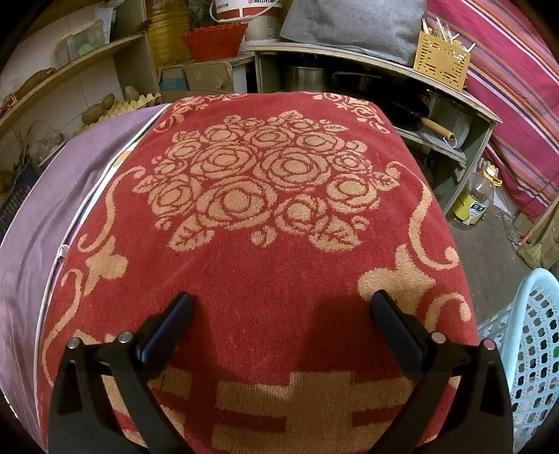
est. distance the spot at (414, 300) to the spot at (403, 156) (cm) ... 15.4
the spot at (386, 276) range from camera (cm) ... 11.5
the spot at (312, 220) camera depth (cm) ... 14.2
